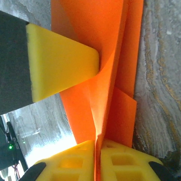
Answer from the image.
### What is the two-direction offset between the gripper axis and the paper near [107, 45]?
To center the paper near [107, 45] on the tool axis, the gripper moves 0.5 centimetres right and 6.0 centimetres up.

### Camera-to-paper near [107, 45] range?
Relative to the camera, the paper near [107, 45] sits at a depth of 7.9 centimetres.

